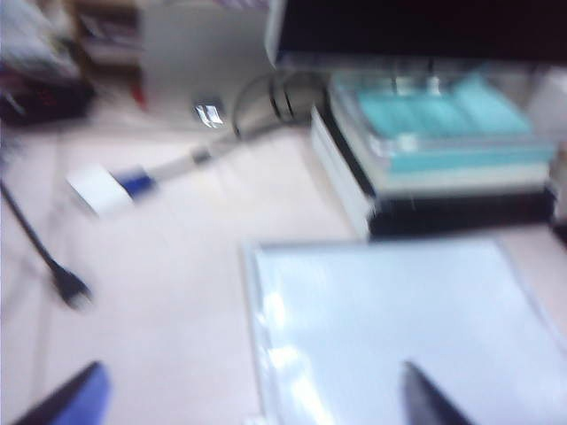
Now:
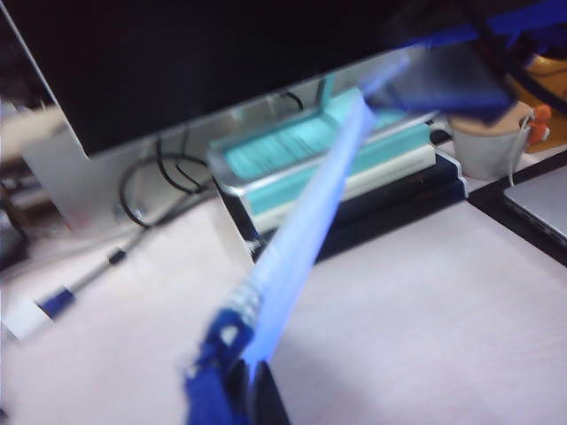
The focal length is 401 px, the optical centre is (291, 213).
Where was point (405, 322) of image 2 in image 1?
[503, 326]
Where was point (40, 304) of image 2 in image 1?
[120, 181]
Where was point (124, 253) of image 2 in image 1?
[210, 158]
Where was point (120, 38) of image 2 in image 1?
out of view
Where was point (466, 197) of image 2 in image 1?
[550, 224]
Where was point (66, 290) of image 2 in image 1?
[145, 175]
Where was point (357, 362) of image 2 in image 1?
[463, 351]
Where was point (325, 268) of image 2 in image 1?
[424, 248]
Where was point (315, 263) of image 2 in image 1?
[415, 239]
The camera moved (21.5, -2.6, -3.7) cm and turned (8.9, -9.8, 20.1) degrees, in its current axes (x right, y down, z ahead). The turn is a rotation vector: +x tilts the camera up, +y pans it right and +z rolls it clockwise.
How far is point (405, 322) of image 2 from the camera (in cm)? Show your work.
In image 1: (503, 326)
Lens distortion: small
With the camera's turn undone = (503, 326) rotated by (-8.9, 9.8, -20.1) degrees = (657, 305)
Disparity in x = 657 - 405 = 252 px
Pixels from centre = 657 - 291 = 366 px
Depth = (focal length * move right - pixels from centre * move ahead) / disparity = (401 * 21.5 - 366 * (-3.7)) / 252 = (8621.5 - (-1354.2)) / 252 = 9975.7 / 252 = 39.6 cm
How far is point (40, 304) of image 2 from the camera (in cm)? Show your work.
In image 1: (120, 181)
Lens distortion: small
With the camera's turn undone = (120, 181) rotated by (-8.9, 9.8, -20.1) degrees = (204, 289)
Disparity in x = 204 - 40 = 164 px
Pixels from centre = 204 - 291 = -87 px
Depth = (focal length * move right - pixels from centre * move ahead) / disparity = (401 * 21.5 - (-87) * (-3.7)) / 164 = (8621.5 - 321.9) / 164 = 8299.6 / 164 = 50.6 cm
